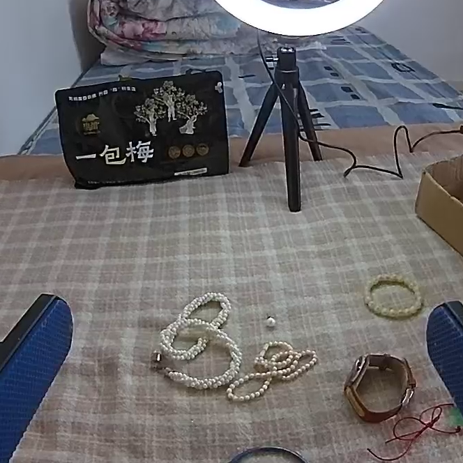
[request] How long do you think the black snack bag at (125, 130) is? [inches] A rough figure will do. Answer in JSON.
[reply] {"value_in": 9}
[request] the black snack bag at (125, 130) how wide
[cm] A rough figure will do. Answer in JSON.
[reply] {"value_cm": 14}
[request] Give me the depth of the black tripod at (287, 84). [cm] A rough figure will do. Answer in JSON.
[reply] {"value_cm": 54}
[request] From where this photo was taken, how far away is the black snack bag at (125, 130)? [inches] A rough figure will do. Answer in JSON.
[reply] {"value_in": 23}
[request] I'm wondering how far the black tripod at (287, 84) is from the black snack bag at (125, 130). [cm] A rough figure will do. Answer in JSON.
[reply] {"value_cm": 23}
